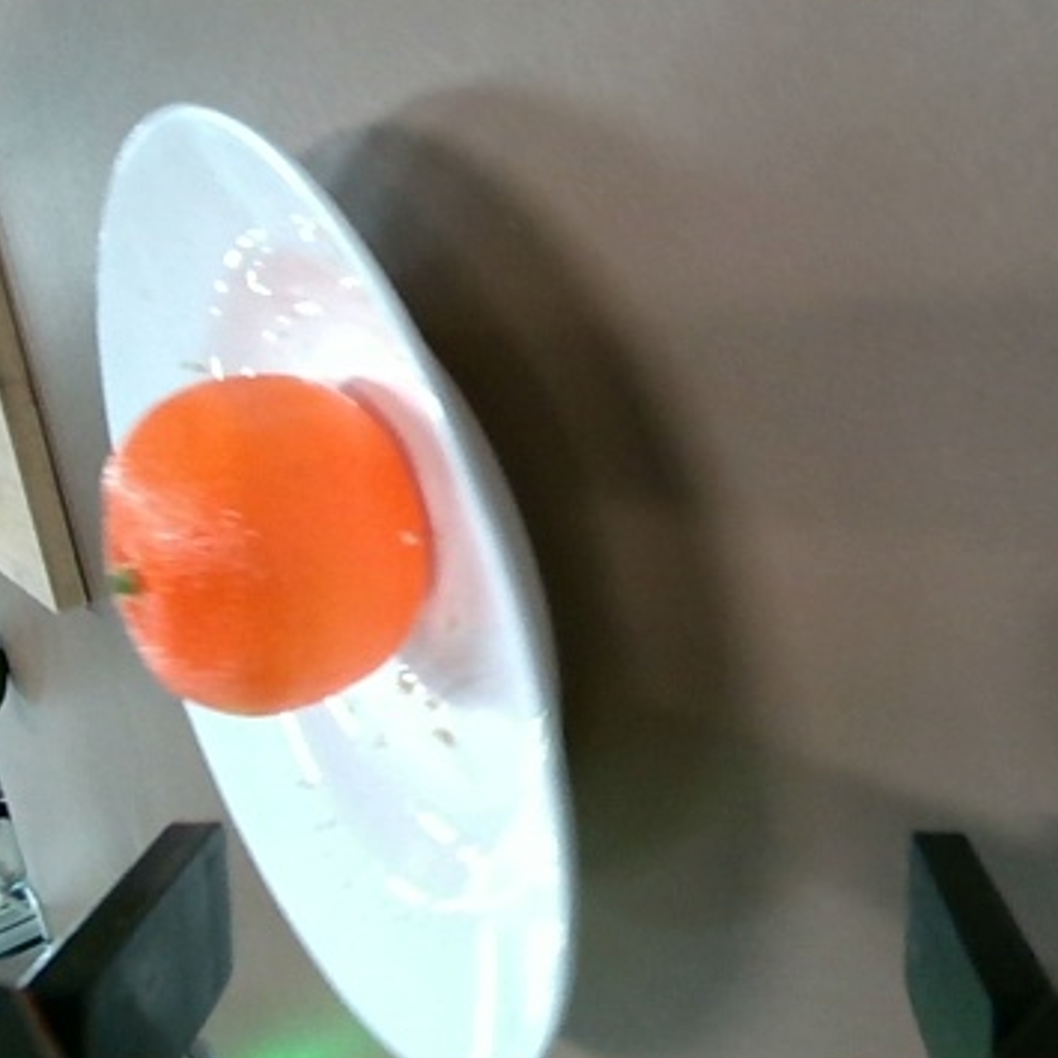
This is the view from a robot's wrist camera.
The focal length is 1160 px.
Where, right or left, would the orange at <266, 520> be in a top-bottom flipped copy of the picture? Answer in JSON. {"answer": "left"}
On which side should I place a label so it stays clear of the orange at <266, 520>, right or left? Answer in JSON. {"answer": "right"}
